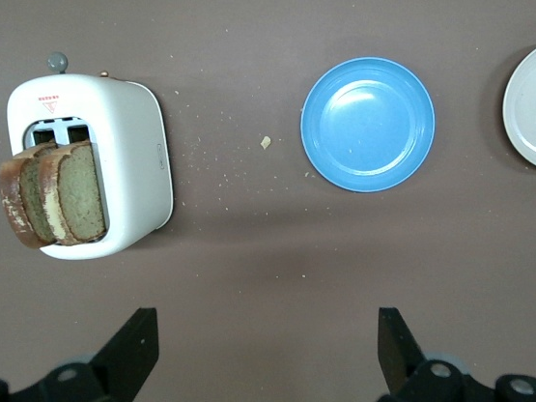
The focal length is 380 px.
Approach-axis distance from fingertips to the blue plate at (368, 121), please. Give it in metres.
About 0.418 metres.
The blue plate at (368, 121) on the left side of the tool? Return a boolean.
False
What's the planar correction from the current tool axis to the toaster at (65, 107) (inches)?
Left 9.9 inches, up 4.5 inches.
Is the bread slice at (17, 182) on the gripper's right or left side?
Left.
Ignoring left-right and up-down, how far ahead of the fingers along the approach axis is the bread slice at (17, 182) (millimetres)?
About 210 millimetres.
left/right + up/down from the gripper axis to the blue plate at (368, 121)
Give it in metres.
Right 0.124 metres, up 0.107 metres.
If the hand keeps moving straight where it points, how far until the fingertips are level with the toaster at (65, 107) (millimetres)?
About 273 millimetres.
